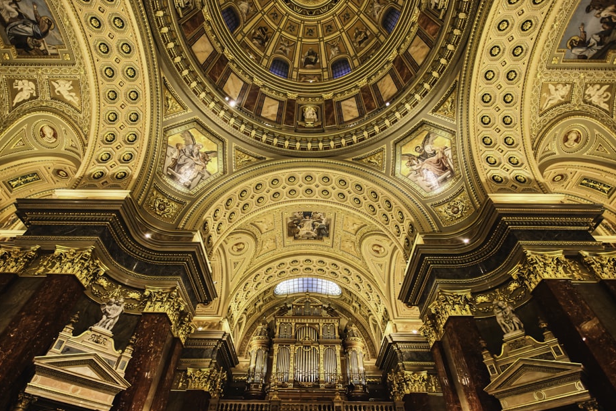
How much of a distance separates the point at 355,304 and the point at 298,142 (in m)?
12.2

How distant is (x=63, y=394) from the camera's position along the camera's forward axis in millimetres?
7531

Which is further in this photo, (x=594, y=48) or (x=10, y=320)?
(x=594, y=48)

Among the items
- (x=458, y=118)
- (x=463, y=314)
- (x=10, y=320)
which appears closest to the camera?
(x=10, y=320)

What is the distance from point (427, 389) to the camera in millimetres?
14341

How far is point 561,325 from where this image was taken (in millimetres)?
8222

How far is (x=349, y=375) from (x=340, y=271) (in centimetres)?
554

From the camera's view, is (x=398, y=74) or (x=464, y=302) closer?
(x=464, y=302)

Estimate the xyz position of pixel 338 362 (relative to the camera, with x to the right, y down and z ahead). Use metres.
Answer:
(1.64, 8.55, 19.07)

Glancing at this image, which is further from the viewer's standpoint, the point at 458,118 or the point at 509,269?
the point at 458,118

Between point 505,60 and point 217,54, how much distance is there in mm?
11054

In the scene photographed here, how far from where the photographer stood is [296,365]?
18886 millimetres

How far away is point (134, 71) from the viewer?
1200 cm

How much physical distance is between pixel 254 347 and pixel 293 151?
1196 centimetres

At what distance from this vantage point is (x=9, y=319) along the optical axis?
25.7 ft

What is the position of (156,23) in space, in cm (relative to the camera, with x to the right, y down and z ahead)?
(-531, -638, 1194)

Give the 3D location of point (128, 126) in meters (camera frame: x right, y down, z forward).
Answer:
(-6.54, -2.89, 12.45)

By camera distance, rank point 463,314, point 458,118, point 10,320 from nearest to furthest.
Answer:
point 10,320, point 463,314, point 458,118

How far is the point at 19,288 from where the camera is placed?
854 cm

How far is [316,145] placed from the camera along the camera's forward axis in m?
15.2

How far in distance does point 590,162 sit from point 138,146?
16.5 meters

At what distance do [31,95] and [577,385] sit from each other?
17642 mm

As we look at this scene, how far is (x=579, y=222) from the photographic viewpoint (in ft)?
33.5
